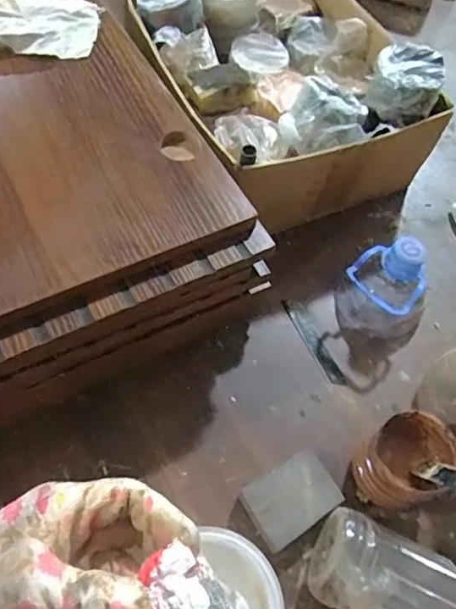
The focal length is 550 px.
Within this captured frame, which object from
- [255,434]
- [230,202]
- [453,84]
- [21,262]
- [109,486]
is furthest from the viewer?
[453,84]

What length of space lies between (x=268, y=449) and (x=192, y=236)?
0.200m

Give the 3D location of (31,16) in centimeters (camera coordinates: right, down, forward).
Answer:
(-18.5, -27.2, 50.8)

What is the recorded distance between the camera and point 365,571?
0.394 metres

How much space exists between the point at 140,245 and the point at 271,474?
0.696 ft

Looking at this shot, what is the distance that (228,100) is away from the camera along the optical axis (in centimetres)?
54.4

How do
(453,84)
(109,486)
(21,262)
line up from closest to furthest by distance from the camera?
(109,486), (21,262), (453,84)

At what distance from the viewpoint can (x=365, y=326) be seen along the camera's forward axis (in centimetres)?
55.1

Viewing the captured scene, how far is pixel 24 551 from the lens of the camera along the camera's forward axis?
0.831 feet

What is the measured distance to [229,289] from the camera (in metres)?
0.443

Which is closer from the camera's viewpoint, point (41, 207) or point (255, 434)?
point (41, 207)

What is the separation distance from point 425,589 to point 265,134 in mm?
416

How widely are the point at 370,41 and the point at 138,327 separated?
16.85 inches

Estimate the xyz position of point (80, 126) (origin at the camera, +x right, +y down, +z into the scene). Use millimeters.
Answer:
(-123, -149, 454)

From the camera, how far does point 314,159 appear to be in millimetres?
499

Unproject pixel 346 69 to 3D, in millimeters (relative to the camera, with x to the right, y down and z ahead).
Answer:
(135, -267, 620)

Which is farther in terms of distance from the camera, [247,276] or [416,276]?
[416,276]

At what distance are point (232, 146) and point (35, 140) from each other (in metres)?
0.179

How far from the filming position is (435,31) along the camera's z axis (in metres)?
0.800

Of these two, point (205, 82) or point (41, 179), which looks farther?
point (205, 82)

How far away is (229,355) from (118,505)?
0.254 meters

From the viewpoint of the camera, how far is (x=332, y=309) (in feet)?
1.832

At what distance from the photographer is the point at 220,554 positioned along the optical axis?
36.7cm
